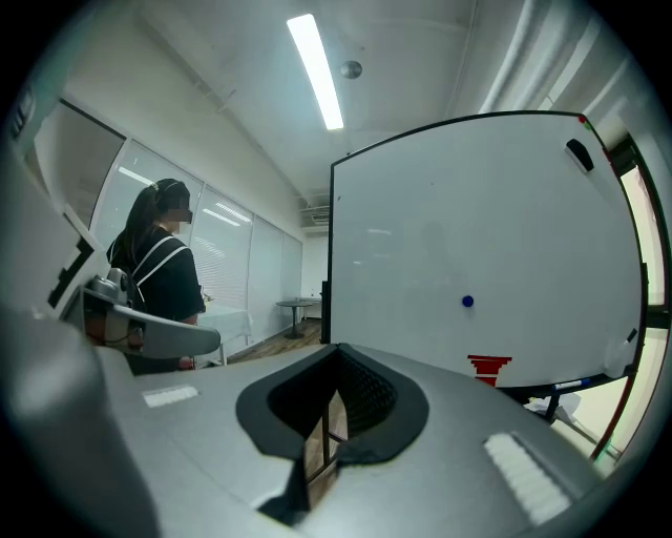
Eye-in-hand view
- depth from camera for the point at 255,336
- 98.0 in
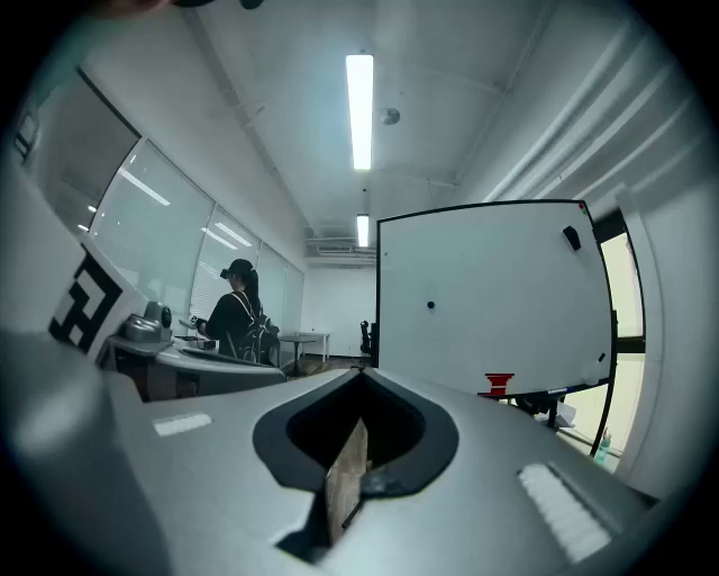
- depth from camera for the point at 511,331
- 21.8 in
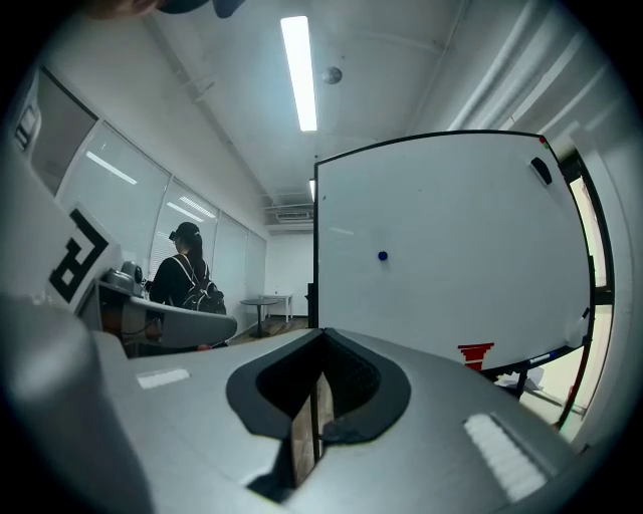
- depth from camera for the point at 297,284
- 161.8 in
